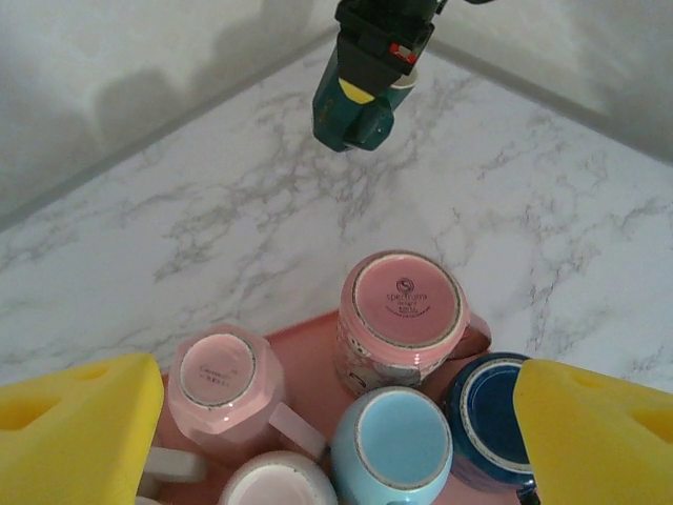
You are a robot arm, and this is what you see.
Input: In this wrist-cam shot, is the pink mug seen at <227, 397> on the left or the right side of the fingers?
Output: left
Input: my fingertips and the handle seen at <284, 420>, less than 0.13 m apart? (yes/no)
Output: no
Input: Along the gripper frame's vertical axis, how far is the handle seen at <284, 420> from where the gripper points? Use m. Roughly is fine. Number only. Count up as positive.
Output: -0.15
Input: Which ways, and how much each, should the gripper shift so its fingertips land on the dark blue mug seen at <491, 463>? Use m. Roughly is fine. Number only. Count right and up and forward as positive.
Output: (0.09, -0.16, 0.09)
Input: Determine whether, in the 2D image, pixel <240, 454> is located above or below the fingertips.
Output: below
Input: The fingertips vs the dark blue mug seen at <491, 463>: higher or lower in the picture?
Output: higher
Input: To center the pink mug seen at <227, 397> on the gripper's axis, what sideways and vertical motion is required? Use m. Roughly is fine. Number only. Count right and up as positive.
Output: (-0.07, -0.12)
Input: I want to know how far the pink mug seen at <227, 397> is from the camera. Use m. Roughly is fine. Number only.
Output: 0.24
